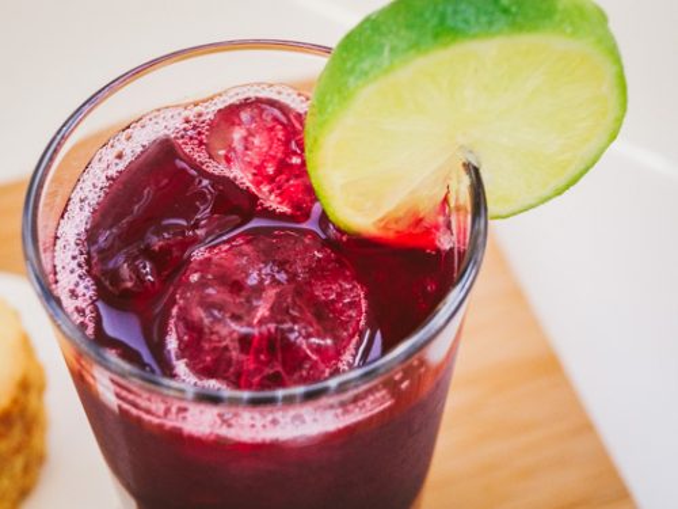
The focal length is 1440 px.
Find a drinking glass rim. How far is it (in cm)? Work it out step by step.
Location: (237, 394)
Opposite edges: (26, 198), (453, 316)
Span in the image = sqrt((453 - 26)^2 + (316 - 198)^2) = 443 px
Real span ≈ 7.1 cm
Distance from the camera = focal length * real span / span in the image = 1440 * 7.1 / 443 = 23.1 cm
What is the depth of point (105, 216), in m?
0.270
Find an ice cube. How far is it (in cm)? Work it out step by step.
Location: (266, 312)
Opposite edges: (167, 334), (364, 293)
Span in the image = sqrt((364 - 167)^2 + (334 - 293)^2) = 201 px
Real span ≈ 3.5 cm
Distance from the camera = focal length * real span / span in the image = 1440 * 3.5 / 201 = 25.1 cm
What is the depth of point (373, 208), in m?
0.255
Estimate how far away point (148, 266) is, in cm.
26.3
